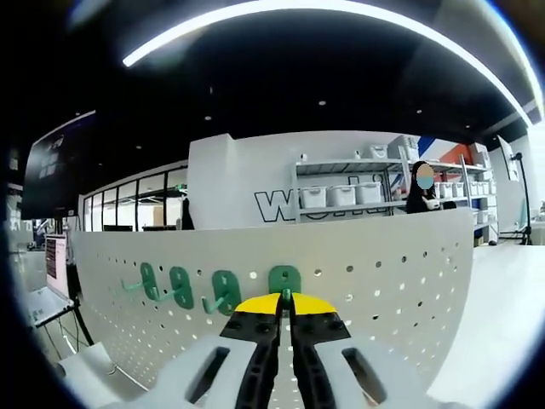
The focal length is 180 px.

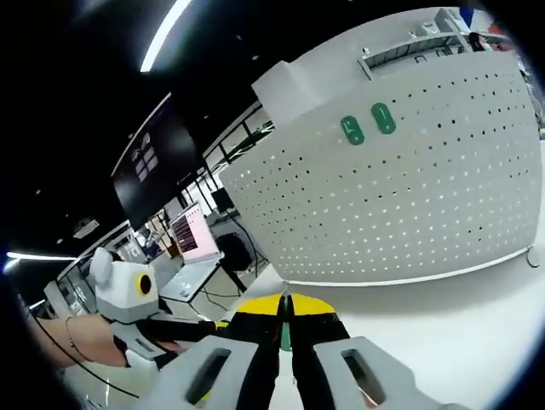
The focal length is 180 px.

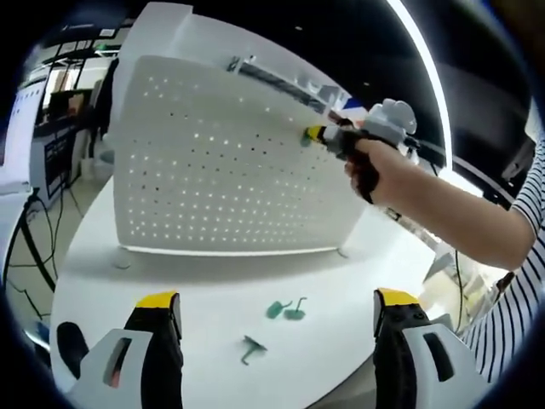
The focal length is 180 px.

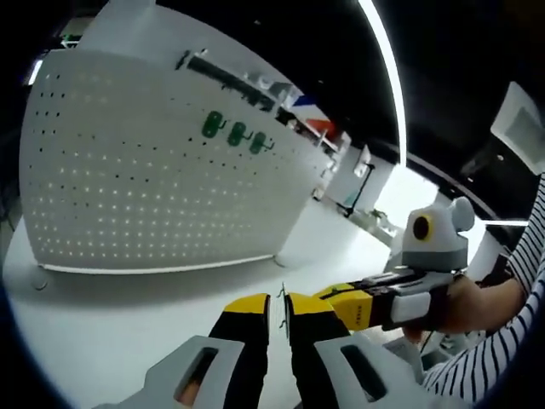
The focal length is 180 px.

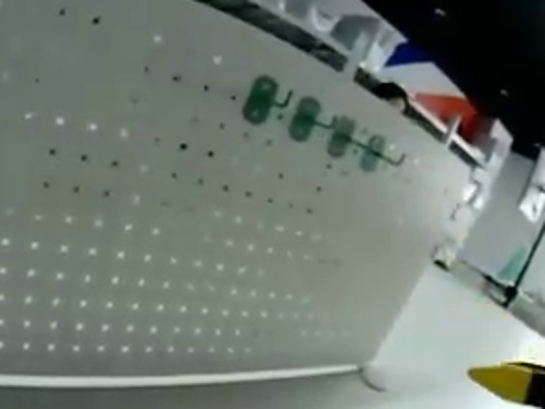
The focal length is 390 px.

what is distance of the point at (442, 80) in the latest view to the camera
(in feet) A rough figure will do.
13 feet
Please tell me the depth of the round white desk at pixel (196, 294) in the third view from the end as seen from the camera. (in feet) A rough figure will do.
1 foot
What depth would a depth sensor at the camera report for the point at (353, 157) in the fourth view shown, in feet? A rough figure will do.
16 feet
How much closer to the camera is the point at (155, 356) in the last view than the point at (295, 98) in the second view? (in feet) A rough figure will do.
7 feet
